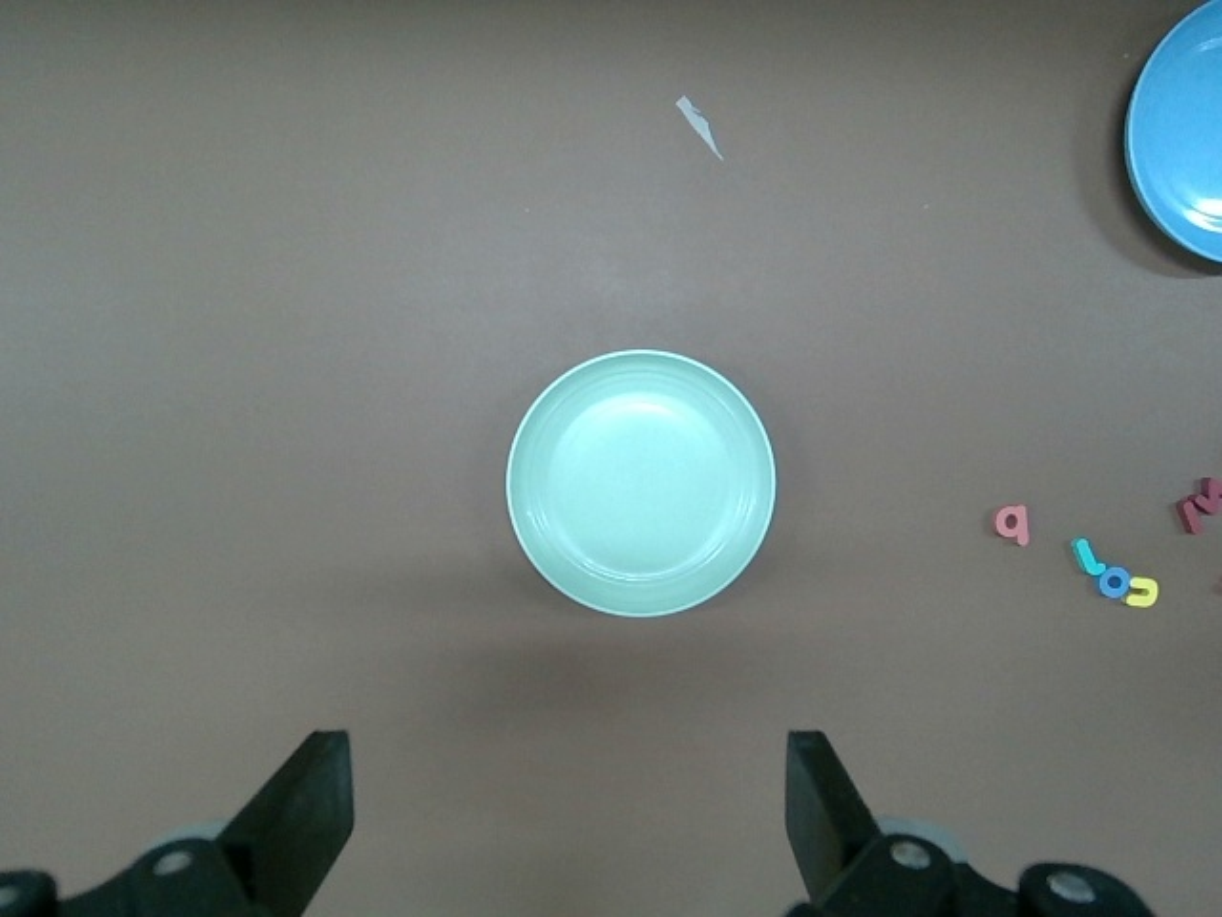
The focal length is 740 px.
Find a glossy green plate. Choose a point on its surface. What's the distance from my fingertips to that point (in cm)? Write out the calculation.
Where the fingertips would meet: at (570, 746), depth ~ 16.4 cm
Glossy green plate: at (642, 472), depth ~ 56.2 cm
Forward = object depth - fingertip depth = 56.2 - 16.4 = 39.8 cm
Right of the fingertips ~ 3.0 cm
Down from the fingertips ~ -5.8 cm
Total distance = sqrt(forward**2 + right**2 + down**2) = sqrt(39.8**2 + 3.0**2 + (-5.8)**2) = 40.3 cm
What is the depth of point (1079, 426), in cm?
57.4
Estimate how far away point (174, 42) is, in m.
0.53
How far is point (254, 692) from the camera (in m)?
0.57
